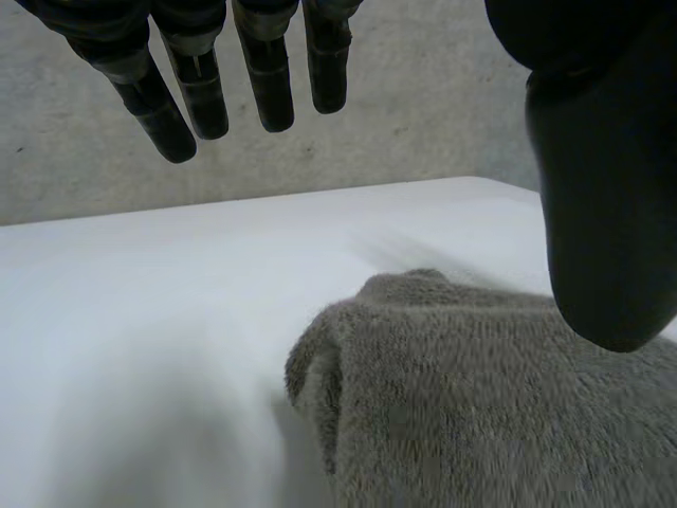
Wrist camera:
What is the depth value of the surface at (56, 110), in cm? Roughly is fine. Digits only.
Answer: 54
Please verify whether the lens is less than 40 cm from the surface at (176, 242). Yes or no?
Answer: no
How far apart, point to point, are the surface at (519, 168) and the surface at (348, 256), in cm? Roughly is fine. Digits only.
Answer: 76
